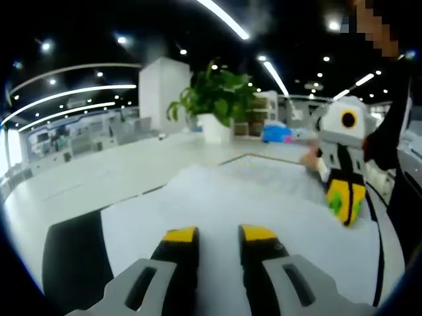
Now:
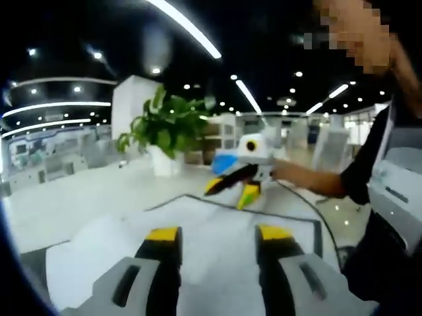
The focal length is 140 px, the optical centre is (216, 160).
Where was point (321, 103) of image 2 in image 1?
[348, 90]
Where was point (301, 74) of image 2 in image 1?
[328, 59]
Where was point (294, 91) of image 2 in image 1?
[321, 75]
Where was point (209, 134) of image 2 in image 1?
[256, 107]
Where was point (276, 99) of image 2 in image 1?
[304, 82]
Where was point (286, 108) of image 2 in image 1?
[313, 92]
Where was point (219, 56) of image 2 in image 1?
[246, 37]
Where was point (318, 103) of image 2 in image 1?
[344, 90]
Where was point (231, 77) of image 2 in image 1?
[260, 58]
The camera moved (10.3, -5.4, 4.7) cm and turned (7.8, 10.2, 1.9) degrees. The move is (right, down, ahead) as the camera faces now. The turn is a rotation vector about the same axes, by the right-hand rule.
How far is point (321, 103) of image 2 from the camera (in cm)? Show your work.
Same point in image 1: (348, 90)
Lens distortion: too large to triangulate
Depth ≈ 392.0 cm
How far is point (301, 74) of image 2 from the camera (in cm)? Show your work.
Same point in image 1: (328, 59)
Lens distortion: too large to triangulate
Depth ≈ 269.9 cm
